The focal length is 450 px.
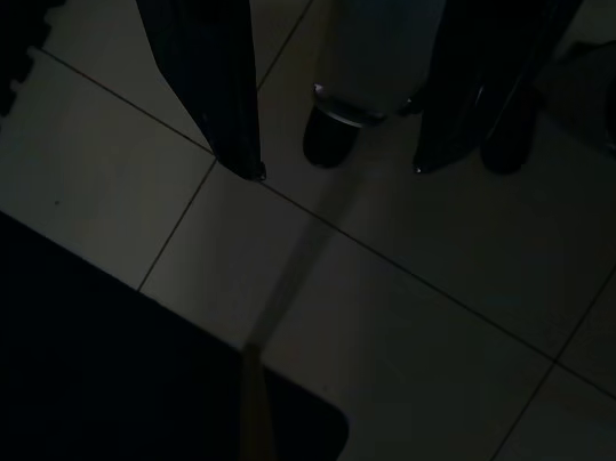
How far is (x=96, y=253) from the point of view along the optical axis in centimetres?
66.6

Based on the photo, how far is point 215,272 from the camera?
670 millimetres

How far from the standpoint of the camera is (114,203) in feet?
2.168

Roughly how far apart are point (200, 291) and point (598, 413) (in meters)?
0.633

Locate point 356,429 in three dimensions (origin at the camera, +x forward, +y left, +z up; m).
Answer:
(0.689, -0.073, -0.304)

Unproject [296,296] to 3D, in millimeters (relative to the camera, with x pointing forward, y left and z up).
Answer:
(672, 17, -97)

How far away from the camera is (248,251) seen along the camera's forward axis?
0.668m

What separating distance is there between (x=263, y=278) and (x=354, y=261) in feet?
0.451

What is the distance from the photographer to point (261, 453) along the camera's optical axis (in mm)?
464

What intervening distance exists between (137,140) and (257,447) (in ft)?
1.469

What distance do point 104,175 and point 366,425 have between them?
0.543 m

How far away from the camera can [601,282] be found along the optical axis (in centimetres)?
67.4

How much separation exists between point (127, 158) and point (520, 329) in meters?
0.637

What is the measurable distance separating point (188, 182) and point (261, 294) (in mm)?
198

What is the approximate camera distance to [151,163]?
0.657m

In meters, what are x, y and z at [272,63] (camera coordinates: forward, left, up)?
(0.651, 0.051, 0.243)

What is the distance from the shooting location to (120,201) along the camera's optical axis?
2.167ft

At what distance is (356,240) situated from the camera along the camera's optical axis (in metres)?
0.667
